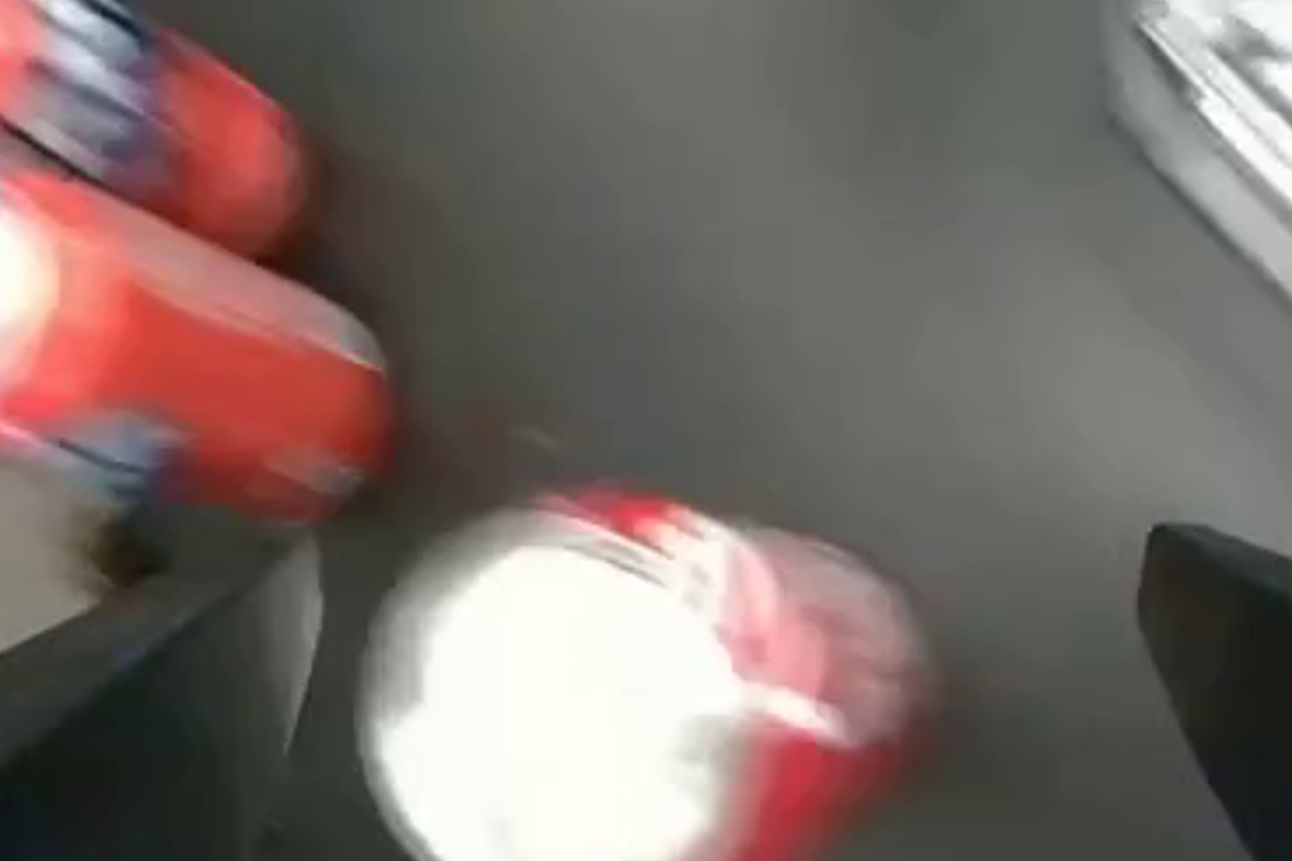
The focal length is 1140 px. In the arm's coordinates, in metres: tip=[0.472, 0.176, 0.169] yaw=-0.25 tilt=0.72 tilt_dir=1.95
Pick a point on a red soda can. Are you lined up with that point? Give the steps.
Red soda can: pixel (15, 316)
Where the gripper would land, going straight down: (1012, 577)
Offset right in the picture ≈ -0.161 m
Offset up in the picture ≈ 0.048 m
Picture right, in the arm's axes = (cos(yaw), sin(yaw)) = (cos(-0.25), sin(-0.25)) = (0.969, -0.247)
Picture up, in the arm's axes = (-sin(yaw), cos(yaw)) = (0.247, 0.969)
Move = offset right · picture right + offset up · picture up = -0.161 · (0.969, -0.247) + 0.048 · (0.247, 0.969) = (-0.144, 0.086) m
Target = tip + move = (0.472, 0.176) + (-0.144, 0.086) = (0.328, 0.262) m
Distance to move = √((-0.144)² + 0.086²) = 0.168 m
Lined up (within 0.02 m)? 0.168 ≥ 0.02, so no
